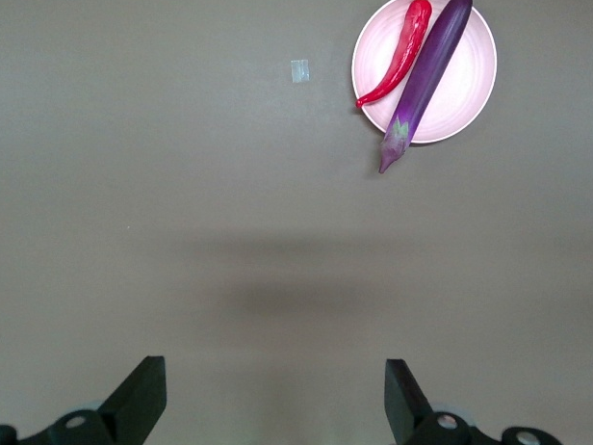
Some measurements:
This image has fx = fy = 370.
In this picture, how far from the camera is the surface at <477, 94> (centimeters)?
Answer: around 51.3 cm
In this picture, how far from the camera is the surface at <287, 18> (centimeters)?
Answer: around 51.6 cm
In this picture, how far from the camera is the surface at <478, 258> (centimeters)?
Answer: around 57.2 cm
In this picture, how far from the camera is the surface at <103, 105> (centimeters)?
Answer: around 54.3 cm
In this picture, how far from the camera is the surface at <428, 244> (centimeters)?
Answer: around 57.0 cm
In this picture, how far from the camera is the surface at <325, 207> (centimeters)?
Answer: around 56.4 cm
